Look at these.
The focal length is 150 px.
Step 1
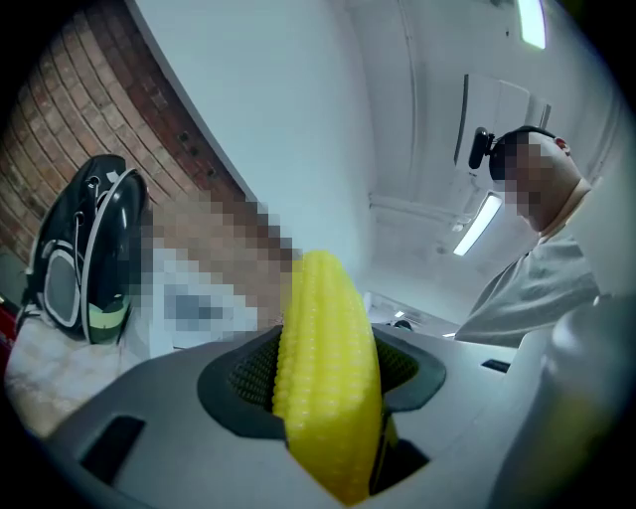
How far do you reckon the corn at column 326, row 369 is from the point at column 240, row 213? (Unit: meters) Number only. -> 0.827
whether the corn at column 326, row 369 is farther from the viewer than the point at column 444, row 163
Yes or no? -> No.
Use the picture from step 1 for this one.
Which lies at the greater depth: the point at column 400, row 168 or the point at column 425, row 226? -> point at column 425, row 226
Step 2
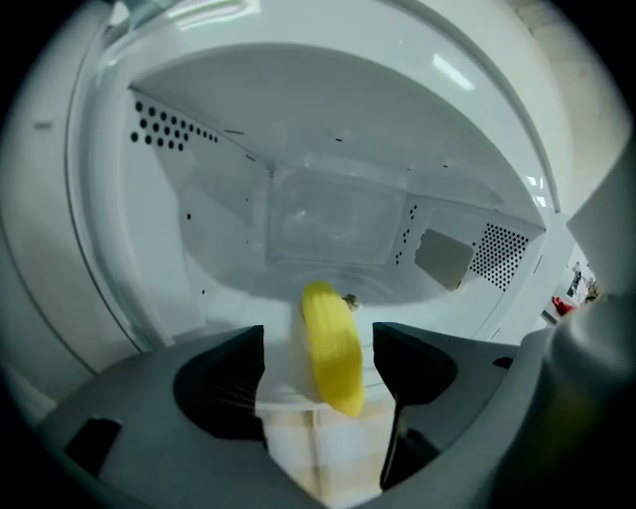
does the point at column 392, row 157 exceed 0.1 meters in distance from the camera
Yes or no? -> Yes.
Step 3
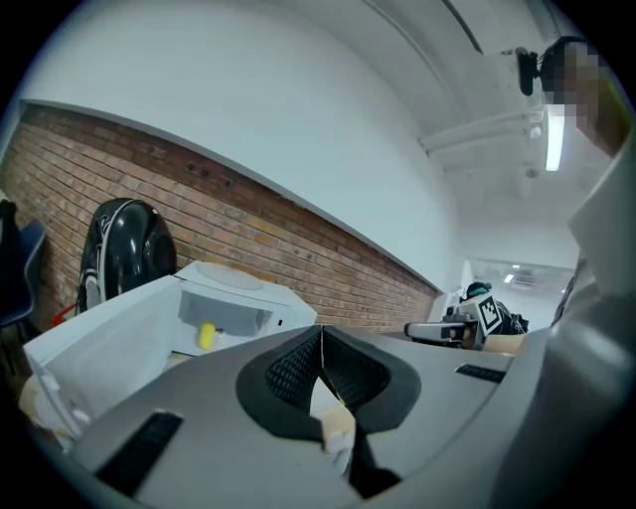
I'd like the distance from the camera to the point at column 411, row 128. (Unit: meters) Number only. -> 1.140
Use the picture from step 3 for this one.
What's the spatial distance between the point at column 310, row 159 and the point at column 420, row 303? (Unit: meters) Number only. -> 2.177
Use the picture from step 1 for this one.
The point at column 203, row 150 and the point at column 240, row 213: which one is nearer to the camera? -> point at column 203, row 150
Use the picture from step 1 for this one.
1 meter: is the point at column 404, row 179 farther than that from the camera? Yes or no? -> Yes.
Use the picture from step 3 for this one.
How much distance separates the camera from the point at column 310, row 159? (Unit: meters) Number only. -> 0.633
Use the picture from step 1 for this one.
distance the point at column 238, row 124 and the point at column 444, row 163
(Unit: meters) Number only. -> 2.193
